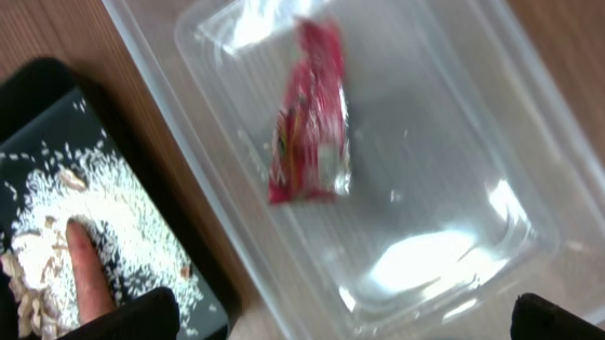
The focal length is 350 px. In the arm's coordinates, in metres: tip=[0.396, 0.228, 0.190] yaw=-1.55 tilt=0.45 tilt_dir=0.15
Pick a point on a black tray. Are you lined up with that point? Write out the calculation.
Black tray: at (44, 117)
Spot straight below the gripper: (360, 222)
Error right in the picture ~ -0.282 m
Error up in the picture ~ 0.089 m
Picture right, in the arm's axes = (cos(yaw), sin(yaw)) = (cos(-1.55), sin(-1.55)) = (0.021, -1.000)
Picture up, in the arm's axes = (-sin(yaw), cos(yaw)) = (1.000, 0.021)
Move = error right * picture right + error up * picture up = -0.282 * (0.021, -1.000) + 0.089 * (1.000, 0.021) = (0.083, 0.284) m
New position = tip + move = (0.396, 0.228) + (0.083, 0.284) = (0.479, 0.512) m
Length of the move = sqrt(0.083**2 + 0.284**2) = 0.296 m
Lined up (within 0.02 m)? 0.296 >= 0.02, so no
